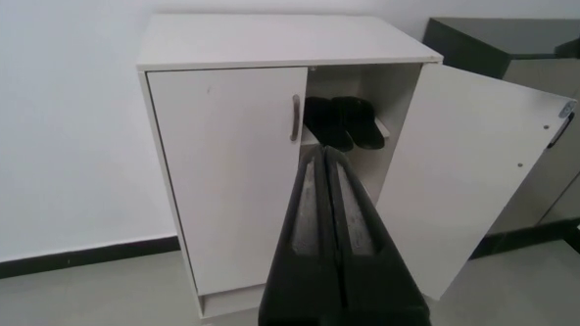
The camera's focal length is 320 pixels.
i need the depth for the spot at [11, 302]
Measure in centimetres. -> ~84.2 cm
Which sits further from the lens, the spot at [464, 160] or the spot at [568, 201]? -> the spot at [568, 201]
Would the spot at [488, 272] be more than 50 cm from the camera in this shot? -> yes
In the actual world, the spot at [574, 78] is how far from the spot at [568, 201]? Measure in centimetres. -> ~58.0 cm
